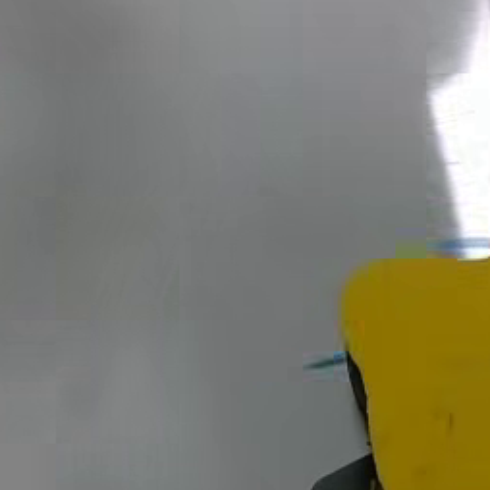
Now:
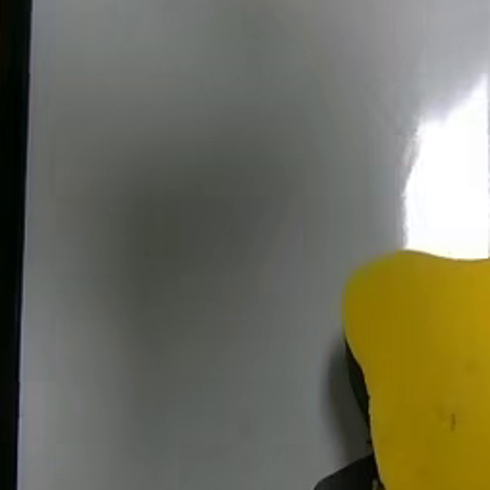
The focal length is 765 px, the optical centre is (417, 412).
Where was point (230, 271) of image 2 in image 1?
[76, 266]
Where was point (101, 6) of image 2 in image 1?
out of view
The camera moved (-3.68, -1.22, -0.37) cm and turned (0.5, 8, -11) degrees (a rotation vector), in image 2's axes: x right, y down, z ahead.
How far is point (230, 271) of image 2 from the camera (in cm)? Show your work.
Match in image 1: (76, 266)
Lens distortion: small
Corrected for the turn = (76, 266) rotated by (-0.5, -8, 11) degrees = (-23, 185)
Shift in x = -23 - 230 = -253 px
Pixels from centre = -23 - 417 = -440 px
Depth = (focal length * move right - pixels from centre * move ahead) / shift = (765 * (-3.68) - (-440) * (-0.37)) / (-253) = (-2815.2 - 162.8) / (-253) = -2978 / (-253) = 11.8 cm
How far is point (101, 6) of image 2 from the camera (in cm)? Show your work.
Match in image 1: out of view, so can't triangulate
Depth: about 11.8 cm
